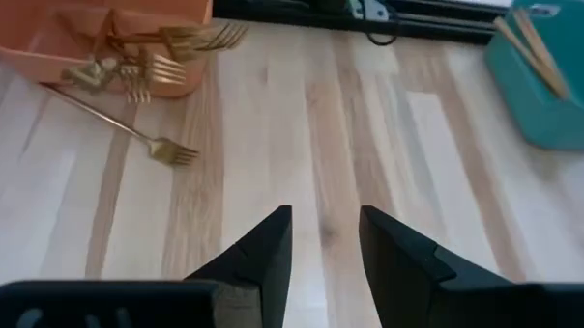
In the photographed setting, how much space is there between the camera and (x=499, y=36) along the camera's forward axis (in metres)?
0.418

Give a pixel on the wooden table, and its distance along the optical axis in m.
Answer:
(304,116), 0.352 m

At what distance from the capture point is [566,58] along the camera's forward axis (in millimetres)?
449

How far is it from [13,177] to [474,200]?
439mm

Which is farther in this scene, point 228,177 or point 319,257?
point 228,177

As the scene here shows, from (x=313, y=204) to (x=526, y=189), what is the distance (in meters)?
0.253

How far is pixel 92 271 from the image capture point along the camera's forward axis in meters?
0.246

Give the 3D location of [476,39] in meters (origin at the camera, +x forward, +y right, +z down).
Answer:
(0.461, 0.277, -0.188)

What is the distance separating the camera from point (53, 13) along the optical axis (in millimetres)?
360

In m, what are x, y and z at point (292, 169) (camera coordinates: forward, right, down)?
(0.317, 0.001, 0.005)

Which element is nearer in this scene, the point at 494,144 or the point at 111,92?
the point at 111,92

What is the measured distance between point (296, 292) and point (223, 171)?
0.130 m

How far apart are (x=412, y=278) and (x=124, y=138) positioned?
1.007 ft

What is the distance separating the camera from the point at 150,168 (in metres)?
0.294

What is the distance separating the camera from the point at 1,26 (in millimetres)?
305

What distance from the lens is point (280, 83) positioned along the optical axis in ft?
1.215

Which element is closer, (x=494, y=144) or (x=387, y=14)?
(x=494, y=144)

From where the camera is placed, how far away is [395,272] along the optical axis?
7.6cm
